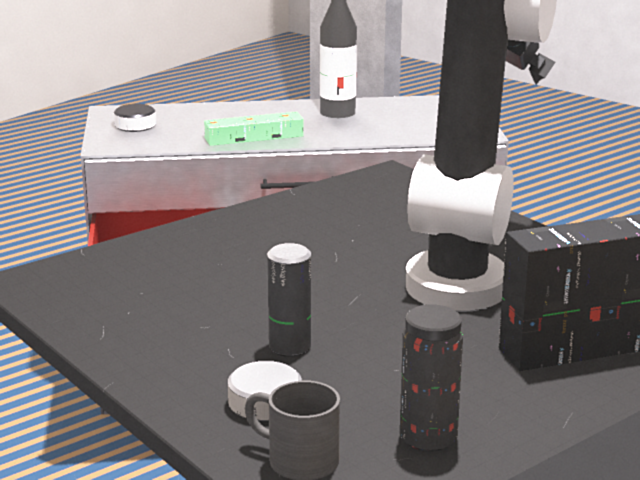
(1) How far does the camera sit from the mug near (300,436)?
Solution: Roughly 4.4ft.
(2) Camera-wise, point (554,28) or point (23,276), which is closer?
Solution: Point (23,276) is closest.
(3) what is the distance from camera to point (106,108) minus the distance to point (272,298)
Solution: 3.9ft.
